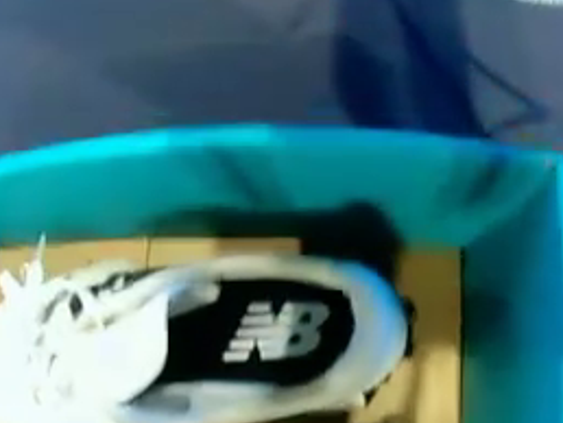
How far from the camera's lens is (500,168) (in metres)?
0.17

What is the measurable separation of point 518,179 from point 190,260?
210 mm

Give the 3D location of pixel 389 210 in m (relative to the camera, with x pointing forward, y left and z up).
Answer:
(0.238, -0.056, 0.001)

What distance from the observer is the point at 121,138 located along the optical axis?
0.18 metres

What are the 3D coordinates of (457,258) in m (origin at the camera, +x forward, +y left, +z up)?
(0.291, -0.116, -0.029)

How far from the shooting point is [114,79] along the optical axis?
0.36 meters

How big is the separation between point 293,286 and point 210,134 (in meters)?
0.11

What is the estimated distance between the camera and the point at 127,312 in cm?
19.2

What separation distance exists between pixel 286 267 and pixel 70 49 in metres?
0.32

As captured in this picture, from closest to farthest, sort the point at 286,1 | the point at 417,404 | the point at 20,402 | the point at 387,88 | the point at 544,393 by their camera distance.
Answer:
1. the point at 544,393
2. the point at 20,402
3. the point at 417,404
4. the point at 387,88
5. the point at 286,1

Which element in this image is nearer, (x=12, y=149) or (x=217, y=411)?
(x=217, y=411)

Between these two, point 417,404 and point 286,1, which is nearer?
point 417,404

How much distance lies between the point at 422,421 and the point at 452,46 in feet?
0.96

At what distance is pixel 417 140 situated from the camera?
0.17 meters

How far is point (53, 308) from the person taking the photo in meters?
0.23

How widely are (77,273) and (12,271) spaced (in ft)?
0.33

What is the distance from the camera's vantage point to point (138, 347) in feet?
0.58

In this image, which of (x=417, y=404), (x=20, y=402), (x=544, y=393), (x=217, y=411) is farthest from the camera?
(x=417, y=404)

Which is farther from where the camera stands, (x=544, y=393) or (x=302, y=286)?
(x=302, y=286)

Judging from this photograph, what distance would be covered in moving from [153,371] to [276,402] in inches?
2.26

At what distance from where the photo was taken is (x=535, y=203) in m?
0.18

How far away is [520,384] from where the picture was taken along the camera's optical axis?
0.18 metres

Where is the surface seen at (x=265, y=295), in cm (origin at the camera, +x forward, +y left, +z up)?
(25.3, 0.9, -4.6)
